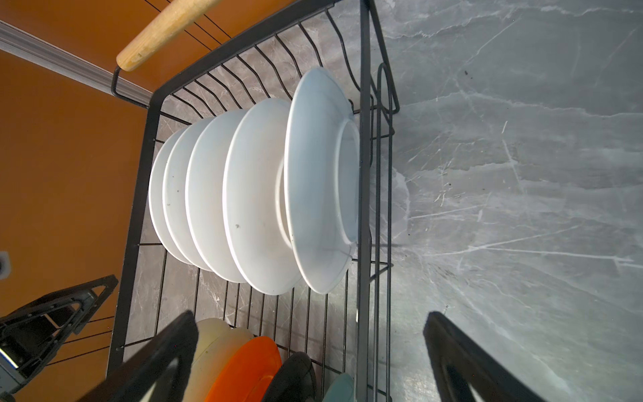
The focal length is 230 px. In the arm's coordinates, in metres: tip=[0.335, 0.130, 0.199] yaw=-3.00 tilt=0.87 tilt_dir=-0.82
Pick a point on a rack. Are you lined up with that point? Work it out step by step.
Rack: at (367, 279)
Going straight down, the gripper lands at: (406, 275)
Offset right in the image ≈ 0.009 m (measured in the arm's xy plane; from this camera angle, the point appears left of the landing spot)
Offset up in the image ≈ 0.012 m
Image right, in the arm's axes = (cos(yaw), sin(yaw)) = (cos(-3.00), sin(-3.00)) = (-0.990, -0.141)
Image up, in the arm's axes = (-sin(yaw), cos(yaw)) = (0.141, -0.990)
Move = offset right × image right + offset up × image up = 0.009 × (-0.990, -0.141) + 0.012 × (0.141, -0.990) = (-0.007, -0.013) m
Goal = tip + move = (0.335, 0.130) + (-0.007, -0.013) = (0.328, 0.117) m
Distance to move = √((-0.007)² + (-0.013)²) = 0.015 m
Lined up (within 0.02 m)? 0.015 < 0.02, so yes
